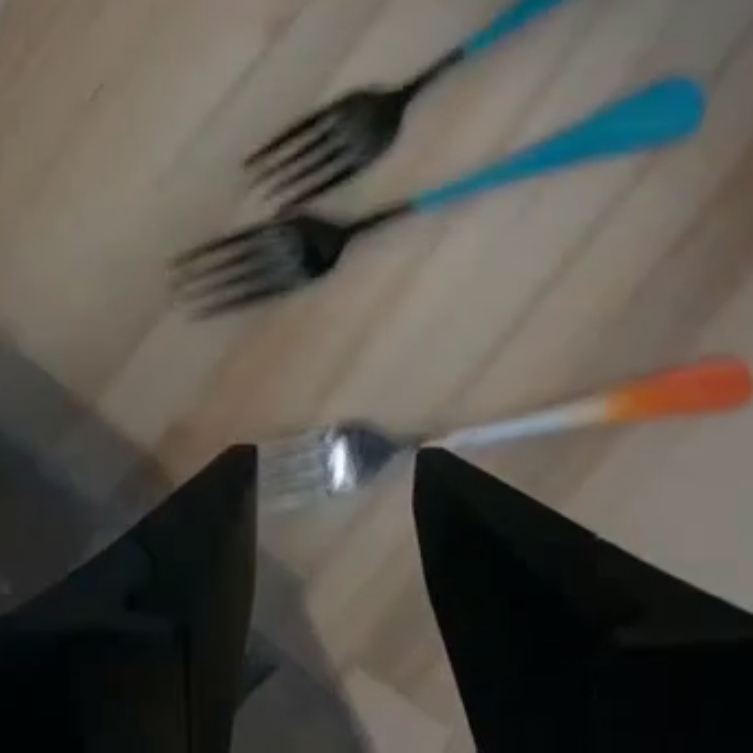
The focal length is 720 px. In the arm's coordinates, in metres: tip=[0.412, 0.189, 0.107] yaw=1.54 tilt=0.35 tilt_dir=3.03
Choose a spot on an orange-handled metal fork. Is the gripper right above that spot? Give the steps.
Orange-handled metal fork: at (520, 421)
Spot straight below the gripper: (309, 425)
Offset right in the image ≈ 0.067 m
Offset up in the image ≈ 0.000 m
Image right, in the arm's axes = (cos(yaw), sin(yaw)) = (cos(1.54), sin(1.54)) = (0.031, 1.000)
Image up, in the arm's axes = (-sin(yaw), cos(yaw)) = (-1.000, 0.031)
Move = offset right × image right + offset up × image up = 0.067 × (0.031, 1.000) + 0.000 × (-1.000, 0.031) = (0.002, 0.067) m
New position = tip + move = (0.412, 0.189) + (0.002, 0.067) = (0.414, 0.256) m
Length of the move = √(0.002² + 0.067²) = 0.067 m
Lined up (within 0.02 m)? 0.067 ≥ 0.02, so no
